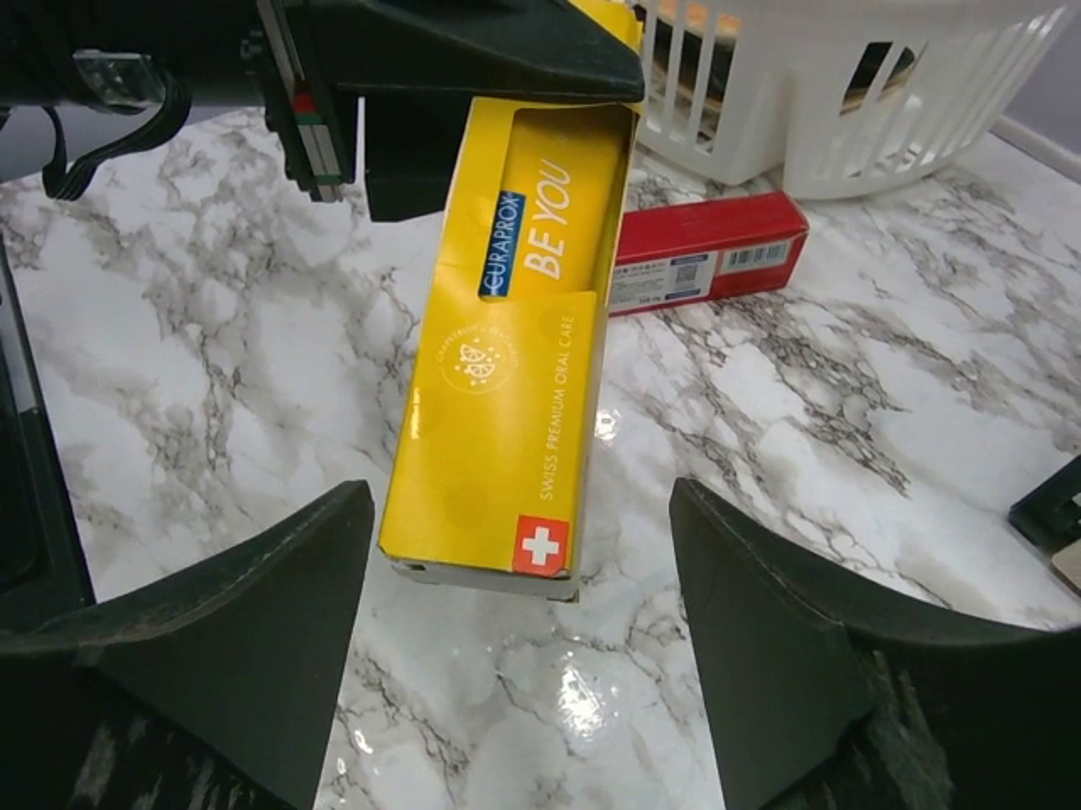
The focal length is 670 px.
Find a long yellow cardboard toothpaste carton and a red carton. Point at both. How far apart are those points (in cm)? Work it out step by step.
Long yellow cardboard toothpaste carton: at (482, 513), depth ≈ 12.1 cm
Red carton: at (718, 248), depth ≈ 39.4 cm
Offset in the image plane ≈ 16.2 cm
Depth offset = 39.4 - 12.1 = 27.3 cm
Distance = sqrt(offset in the image plane^2 + depth offset^2) = sqrt(16.2^2 + 27.3^2) = 31.7 cm
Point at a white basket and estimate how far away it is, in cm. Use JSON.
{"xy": [958, 59], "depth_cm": 39.0}
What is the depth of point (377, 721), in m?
0.287
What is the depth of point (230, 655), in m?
0.080
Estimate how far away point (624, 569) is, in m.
0.328
